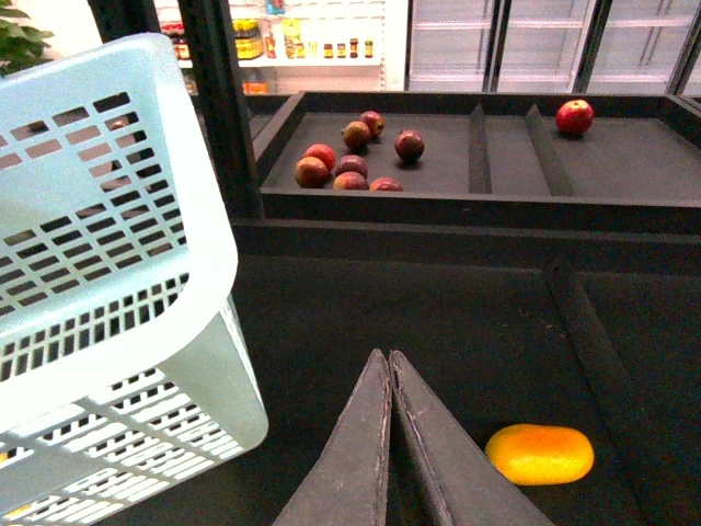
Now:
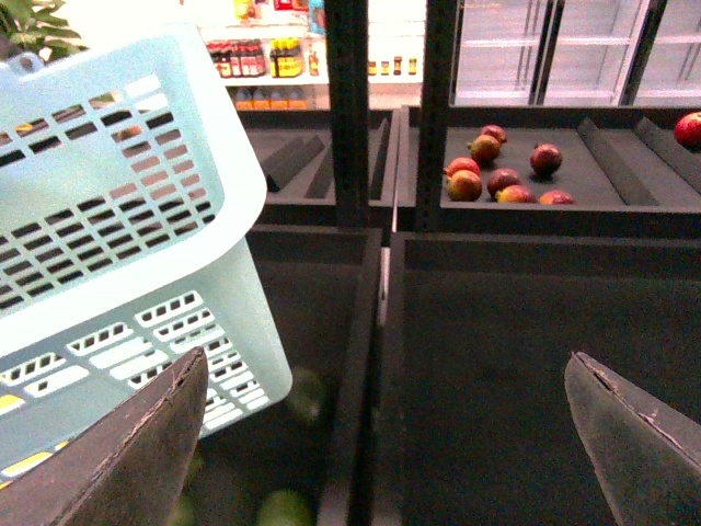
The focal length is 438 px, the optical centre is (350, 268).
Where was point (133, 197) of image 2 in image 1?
[102, 218]
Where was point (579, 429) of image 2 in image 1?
on the gripper
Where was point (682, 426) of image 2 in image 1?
on the gripper
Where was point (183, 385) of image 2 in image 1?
on the gripper
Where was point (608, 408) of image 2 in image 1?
on the gripper
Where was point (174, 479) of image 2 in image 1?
on the gripper
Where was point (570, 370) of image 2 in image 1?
on the gripper
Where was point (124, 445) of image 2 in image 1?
on the gripper
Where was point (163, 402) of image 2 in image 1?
on the gripper
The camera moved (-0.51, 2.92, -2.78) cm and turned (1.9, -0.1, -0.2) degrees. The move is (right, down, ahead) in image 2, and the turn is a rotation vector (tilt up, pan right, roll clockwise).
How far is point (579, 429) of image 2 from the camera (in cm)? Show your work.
Same point in image 1: it moves with the camera, so can't triangulate
Estimated depth: about 9.5 cm
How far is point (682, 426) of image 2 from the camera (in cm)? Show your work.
Same point in image 1: it moves with the camera, so can't triangulate
Estimated depth: about 7.5 cm
